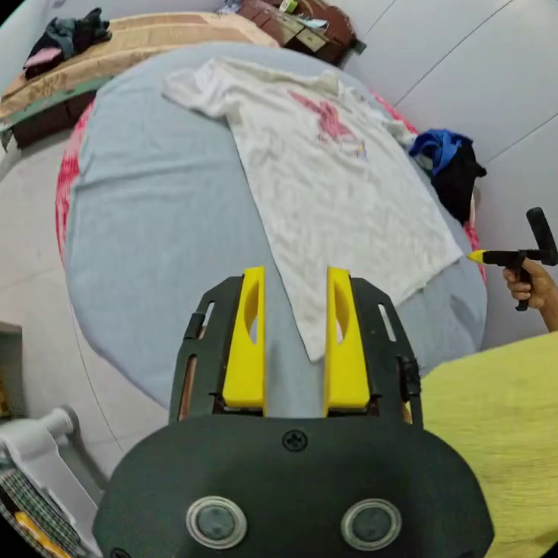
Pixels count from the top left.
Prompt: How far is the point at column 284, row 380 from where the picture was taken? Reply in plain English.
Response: Relative to the camera, the point at column 284, row 380 sits at a depth of 28.9cm.

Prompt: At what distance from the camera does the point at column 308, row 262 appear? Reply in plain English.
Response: The estimated depth of the point at column 308, row 262 from the camera is 36.2cm.

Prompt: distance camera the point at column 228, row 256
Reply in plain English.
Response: In this image, the depth of the point at column 228, row 256 is roughly 31.7cm.

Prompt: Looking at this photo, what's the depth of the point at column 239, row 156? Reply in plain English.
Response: The point at column 239, row 156 is at a depth of 37.9cm.

